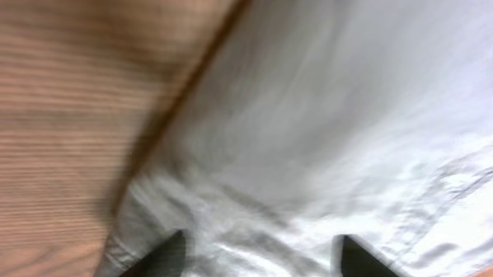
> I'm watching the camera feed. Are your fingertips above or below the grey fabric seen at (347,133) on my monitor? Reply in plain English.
In the picture, the fingertips are below the grey fabric seen at (347,133).
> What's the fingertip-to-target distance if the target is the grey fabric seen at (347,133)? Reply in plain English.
Something like 85 mm.
